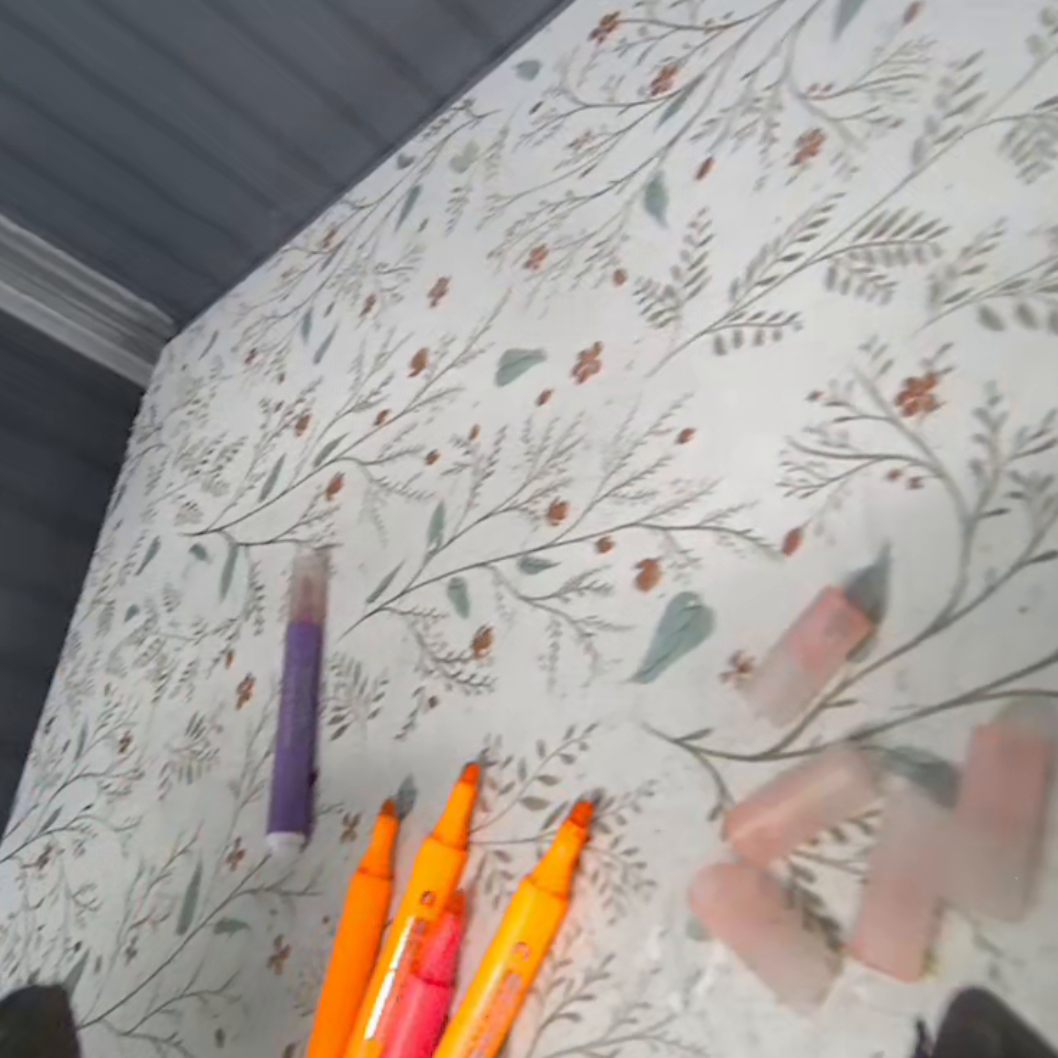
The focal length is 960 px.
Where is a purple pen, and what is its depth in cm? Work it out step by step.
Pixel: (297, 702)
Endpoints: (287, 851), (312, 551)
Size in pixels = √((312 − 287)² + (851 − 551)²) = 301 px
Actual size ≈ 13.6 cm
Depth = focal length × actual size ÷ size in pixels = 960 × 13.6 ÷ 301 = 43.4 cm
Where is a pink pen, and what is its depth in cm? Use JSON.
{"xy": [431, 976], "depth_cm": 29.8}
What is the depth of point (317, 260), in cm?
64.9
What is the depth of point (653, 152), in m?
0.41
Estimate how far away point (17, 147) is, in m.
0.71
